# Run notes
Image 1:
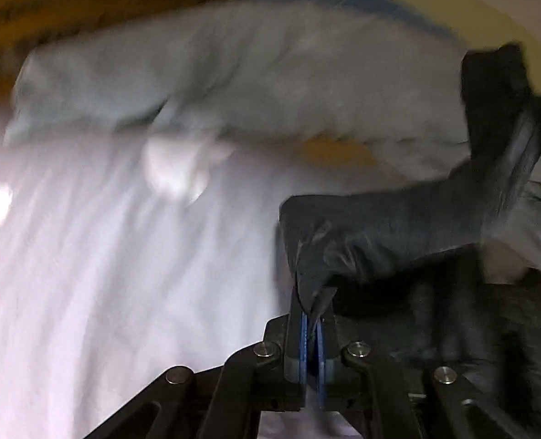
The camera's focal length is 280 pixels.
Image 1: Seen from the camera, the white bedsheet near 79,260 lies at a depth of 18.1 cm.
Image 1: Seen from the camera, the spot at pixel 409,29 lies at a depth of 48.2 cm.
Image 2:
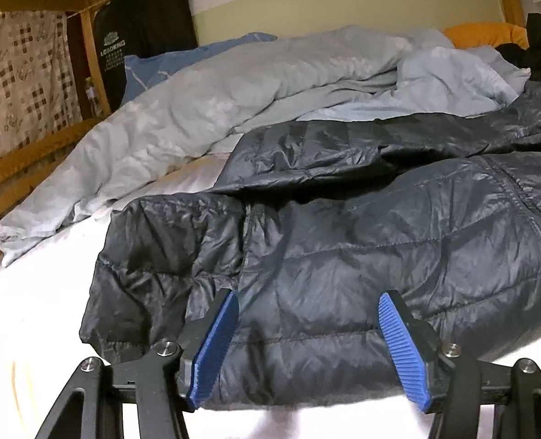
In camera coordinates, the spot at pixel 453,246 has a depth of 11.4 cm.
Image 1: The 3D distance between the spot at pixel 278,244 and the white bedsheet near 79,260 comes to 17.6 cm.
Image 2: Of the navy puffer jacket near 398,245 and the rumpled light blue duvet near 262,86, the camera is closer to the navy puffer jacket.
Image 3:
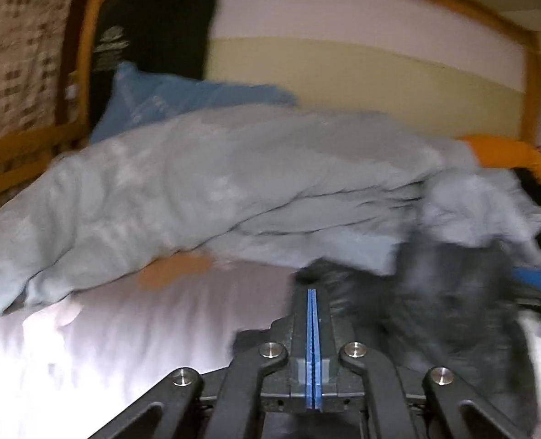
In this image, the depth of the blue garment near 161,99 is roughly 80.3 cm.
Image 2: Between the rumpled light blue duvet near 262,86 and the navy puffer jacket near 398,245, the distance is 63.4 cm.
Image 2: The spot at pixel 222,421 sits 12.0 cm from the camera.
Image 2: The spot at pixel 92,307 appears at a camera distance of 12.5 cm.
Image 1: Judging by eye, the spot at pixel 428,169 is 45.7 cm from the camera.
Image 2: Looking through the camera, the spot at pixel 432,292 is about 10.5 cm away.
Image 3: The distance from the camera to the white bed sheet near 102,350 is 27.9 cm.
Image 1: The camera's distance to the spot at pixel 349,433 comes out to 14.2 cm.
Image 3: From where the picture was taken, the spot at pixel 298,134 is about 66.3 cm away.
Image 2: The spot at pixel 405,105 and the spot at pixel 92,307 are 60.1 cm apart.
